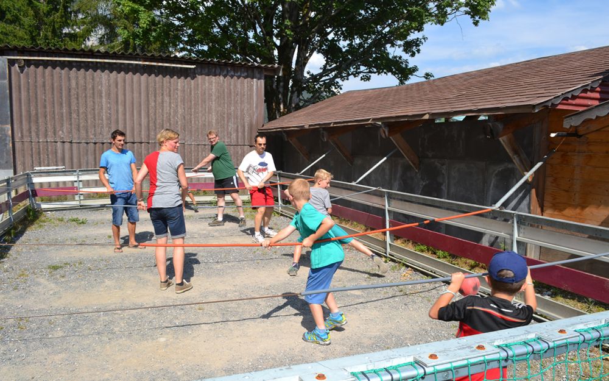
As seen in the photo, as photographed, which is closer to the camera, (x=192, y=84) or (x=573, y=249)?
(x=573, y=249)

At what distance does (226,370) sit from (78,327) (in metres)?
1.96

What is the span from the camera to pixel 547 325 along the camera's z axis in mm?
2162

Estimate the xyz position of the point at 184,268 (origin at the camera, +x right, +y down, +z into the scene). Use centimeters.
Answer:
(-182, 118, 750)

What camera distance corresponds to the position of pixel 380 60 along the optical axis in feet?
79.1

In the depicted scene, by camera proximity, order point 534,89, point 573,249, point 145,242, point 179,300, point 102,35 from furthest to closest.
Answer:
point 102,35, point 145,242, point 534,89, point 179,300, point 573,249

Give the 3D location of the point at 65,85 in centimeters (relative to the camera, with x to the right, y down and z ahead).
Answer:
(-681, -300, 1409)

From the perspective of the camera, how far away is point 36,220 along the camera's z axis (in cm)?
1141

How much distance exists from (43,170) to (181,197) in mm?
9345

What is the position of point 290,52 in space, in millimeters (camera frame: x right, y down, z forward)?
(-645, -6479, 23297)

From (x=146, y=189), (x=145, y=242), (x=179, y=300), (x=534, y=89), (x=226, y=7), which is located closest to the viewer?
(x=179, y=300)

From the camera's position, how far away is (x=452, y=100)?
880cm

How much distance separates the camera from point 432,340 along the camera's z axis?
16.1ft

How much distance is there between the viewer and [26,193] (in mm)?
11641

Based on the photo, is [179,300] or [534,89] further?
[534,89]

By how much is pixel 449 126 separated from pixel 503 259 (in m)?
6.67

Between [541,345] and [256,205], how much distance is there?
294 inches

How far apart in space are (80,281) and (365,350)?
4253 millimetres

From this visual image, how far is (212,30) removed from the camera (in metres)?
22.0

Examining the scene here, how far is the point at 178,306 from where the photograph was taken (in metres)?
5.86

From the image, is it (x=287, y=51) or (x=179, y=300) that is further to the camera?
(x=287, y=51)

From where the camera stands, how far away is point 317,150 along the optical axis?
567 inches

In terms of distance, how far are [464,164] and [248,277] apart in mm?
4255
